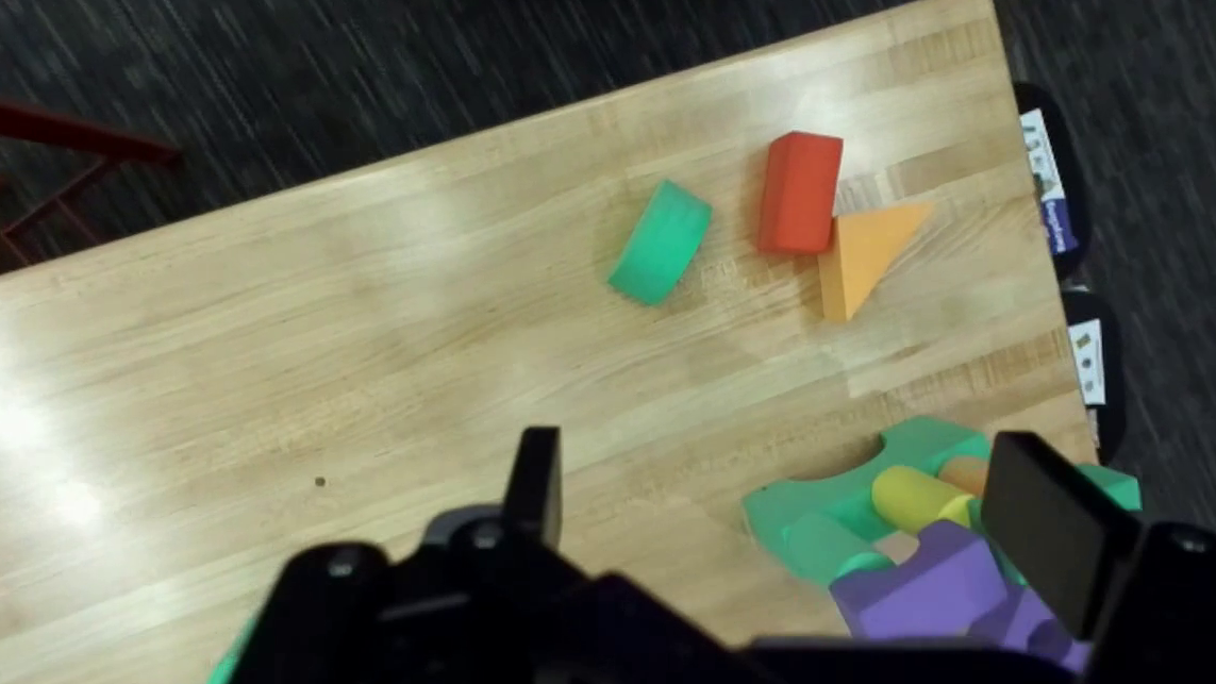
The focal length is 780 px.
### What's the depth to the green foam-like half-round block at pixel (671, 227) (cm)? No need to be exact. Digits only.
49

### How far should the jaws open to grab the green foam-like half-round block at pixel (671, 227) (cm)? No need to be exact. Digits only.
4

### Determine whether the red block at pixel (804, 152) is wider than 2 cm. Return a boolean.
true

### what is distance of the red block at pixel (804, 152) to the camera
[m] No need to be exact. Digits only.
0.50

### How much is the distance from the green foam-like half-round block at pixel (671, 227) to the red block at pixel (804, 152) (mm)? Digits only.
100

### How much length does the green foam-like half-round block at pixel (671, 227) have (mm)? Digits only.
76

